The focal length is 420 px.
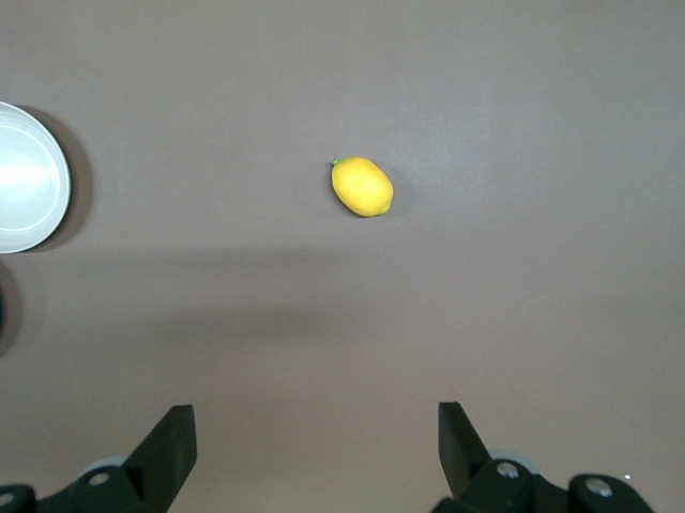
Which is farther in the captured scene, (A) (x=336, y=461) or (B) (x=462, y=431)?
(A) (x=336, y=461)

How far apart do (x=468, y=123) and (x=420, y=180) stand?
9.7 cm

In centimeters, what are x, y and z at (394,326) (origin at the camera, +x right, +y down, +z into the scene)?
(6.9, 9.6, 58.2)

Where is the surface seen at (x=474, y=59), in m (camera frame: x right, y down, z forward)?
(0.168, -0.259, 0.534)

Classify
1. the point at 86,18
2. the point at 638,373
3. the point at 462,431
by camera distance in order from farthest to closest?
the point at 638,373 → the point at 86,18 → the point at 462,431

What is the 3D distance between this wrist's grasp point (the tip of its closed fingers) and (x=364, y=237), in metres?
0.414

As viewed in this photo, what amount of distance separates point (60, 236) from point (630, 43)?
0.802 meters

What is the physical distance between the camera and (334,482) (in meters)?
0.614

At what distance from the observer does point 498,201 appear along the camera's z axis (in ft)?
1.834

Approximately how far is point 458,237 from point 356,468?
37.0cm

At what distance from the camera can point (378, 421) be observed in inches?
23.67

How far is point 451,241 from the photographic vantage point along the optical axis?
567 millimetres

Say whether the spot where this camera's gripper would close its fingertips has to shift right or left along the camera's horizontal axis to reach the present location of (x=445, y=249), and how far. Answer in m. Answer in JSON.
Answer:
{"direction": "right", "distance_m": 0.149}

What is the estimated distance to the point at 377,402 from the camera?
1.960ft

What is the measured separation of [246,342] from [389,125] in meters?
0.357

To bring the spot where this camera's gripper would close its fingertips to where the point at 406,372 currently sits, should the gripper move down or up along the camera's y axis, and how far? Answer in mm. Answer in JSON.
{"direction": "down", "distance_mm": 104}

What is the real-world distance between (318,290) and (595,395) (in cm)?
43.0

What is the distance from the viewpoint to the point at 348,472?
612 millimetres

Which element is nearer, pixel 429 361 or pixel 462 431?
pixel 462 431

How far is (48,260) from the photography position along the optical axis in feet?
1.873

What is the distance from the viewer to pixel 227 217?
563 mm

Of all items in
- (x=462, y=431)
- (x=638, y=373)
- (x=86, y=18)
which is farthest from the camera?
(x=638, y=373)

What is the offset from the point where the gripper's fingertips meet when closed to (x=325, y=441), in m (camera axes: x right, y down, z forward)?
(-0.017, 0.210, 0.442)

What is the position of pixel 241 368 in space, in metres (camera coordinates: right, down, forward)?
(-0.148, 0.157, 0.591)

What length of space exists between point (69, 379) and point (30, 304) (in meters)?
0.121

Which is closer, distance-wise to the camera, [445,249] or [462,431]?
[462,431]

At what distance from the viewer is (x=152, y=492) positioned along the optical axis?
0.116 metres
